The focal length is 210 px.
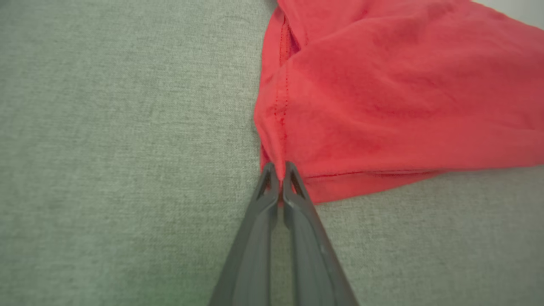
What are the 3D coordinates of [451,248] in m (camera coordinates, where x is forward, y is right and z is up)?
(0.106, 0.097, -0.048)

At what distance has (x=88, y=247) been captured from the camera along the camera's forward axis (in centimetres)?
7.8

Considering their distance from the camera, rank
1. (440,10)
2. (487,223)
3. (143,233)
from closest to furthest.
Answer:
(143,233) → (487,223) → (440,10)

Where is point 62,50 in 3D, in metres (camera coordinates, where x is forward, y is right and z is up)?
(0.111, -0.123, 0.064)

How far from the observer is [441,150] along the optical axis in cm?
12.8

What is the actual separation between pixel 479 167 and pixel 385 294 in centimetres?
10.8

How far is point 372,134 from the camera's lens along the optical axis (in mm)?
121

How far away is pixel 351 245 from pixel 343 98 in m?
0.085

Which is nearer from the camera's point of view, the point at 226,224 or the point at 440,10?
the point at 226,224

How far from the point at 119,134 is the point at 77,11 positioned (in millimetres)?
111

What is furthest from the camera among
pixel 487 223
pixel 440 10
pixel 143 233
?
pixel 440 10

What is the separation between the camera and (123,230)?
83 mm

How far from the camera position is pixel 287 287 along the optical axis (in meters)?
0.086

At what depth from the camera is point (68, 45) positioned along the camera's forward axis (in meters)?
0.113

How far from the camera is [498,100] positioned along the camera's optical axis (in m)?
0.151

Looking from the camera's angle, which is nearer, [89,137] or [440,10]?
[89,137]

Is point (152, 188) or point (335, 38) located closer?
point (152, 188)

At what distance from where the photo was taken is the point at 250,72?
0.127 meters

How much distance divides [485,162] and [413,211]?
0.074m

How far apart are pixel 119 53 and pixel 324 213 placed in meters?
0.147

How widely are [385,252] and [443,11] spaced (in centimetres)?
22.6

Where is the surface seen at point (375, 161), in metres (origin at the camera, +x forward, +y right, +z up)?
(0.116, 0.059, -0.001)

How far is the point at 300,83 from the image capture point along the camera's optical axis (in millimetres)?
121
